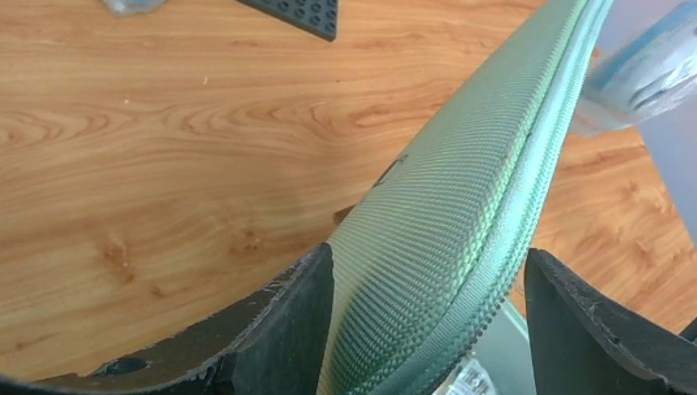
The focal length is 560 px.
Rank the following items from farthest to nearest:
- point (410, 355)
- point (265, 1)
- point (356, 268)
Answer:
point (265, 1) → point (356, 268) → point (410, 355)

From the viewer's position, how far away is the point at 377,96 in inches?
21.96

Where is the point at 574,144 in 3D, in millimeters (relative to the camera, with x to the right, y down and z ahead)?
(305, -71, 721)

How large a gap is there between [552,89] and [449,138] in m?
0.036

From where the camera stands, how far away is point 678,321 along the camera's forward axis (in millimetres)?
704

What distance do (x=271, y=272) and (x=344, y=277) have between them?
272mm

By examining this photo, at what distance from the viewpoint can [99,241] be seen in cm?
38.0

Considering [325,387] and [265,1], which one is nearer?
[325,387]

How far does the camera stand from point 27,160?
377 millimetres

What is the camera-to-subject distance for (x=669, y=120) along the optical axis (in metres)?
0.847

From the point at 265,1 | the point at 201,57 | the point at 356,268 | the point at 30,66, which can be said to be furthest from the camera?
the point at 265,1

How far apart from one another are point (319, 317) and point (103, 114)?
1.100 feet

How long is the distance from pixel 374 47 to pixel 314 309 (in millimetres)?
492

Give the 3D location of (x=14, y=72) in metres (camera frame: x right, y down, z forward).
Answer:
(-0.211, -0.081, 0.392)

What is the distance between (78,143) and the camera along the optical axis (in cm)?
39.5

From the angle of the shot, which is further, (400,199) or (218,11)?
(218,11)

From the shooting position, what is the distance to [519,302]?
1.790 feet

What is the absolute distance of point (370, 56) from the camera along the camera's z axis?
0.573 m

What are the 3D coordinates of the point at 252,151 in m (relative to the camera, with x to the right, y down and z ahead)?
(-0.074, -0.037, 0.461)

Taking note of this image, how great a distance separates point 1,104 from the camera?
1.253 ft

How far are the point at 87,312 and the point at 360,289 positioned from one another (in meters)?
0.265

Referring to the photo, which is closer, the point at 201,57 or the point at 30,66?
the point at 30,66

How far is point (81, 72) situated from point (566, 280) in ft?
1.291
